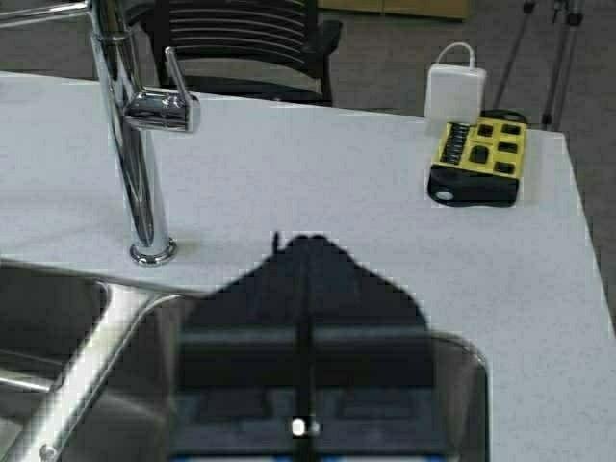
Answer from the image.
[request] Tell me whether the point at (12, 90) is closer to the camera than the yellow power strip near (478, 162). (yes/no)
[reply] no
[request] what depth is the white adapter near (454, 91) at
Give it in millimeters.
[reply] It's 939 mm away.
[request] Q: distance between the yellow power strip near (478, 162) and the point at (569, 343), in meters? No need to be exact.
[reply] approx 0.30 m
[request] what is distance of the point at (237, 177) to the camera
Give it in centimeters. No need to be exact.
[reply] Estimated at 86 cm.
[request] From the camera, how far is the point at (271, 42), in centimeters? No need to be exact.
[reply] Roughly 179 cm from the viewpoint.
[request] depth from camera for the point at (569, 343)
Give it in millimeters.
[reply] About 621 mm.
